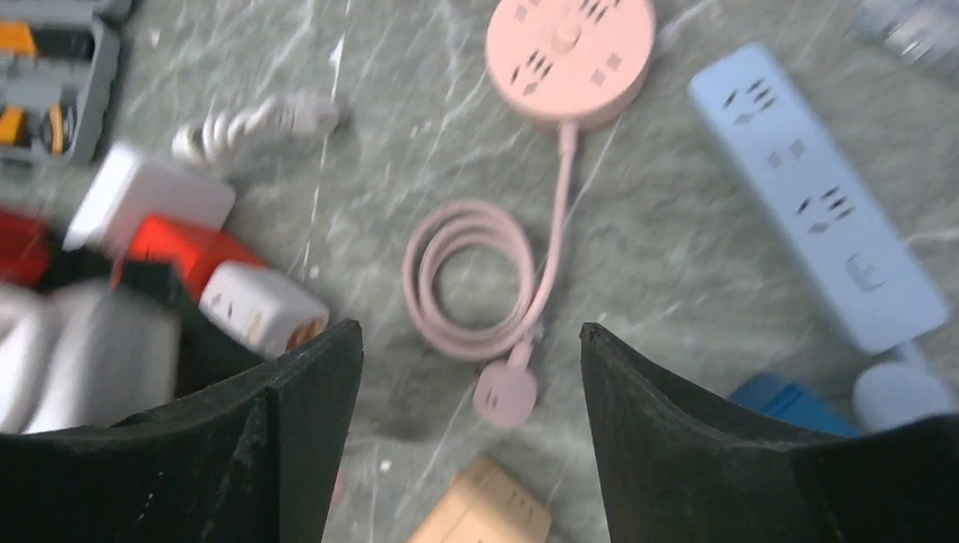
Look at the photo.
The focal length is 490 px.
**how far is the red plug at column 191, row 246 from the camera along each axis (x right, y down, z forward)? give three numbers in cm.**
(-18.4, -1.4, 30.2)

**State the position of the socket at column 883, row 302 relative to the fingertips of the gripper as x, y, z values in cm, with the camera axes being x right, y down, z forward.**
(20.3, -0.2, 9.2)

